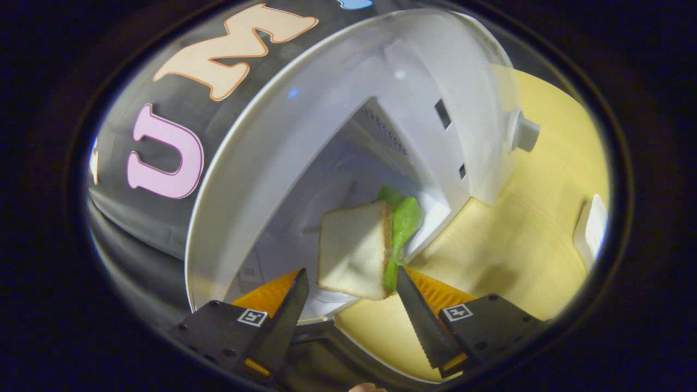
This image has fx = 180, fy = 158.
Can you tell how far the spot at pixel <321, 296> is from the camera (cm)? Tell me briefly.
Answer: Roughly 22.7 cm from the viewpoint.
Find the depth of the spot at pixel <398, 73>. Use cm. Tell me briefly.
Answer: Looks like 5.5 cm.
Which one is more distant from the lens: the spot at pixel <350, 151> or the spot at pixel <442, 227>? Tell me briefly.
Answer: Looks like the spot at pixel <350, 151>.
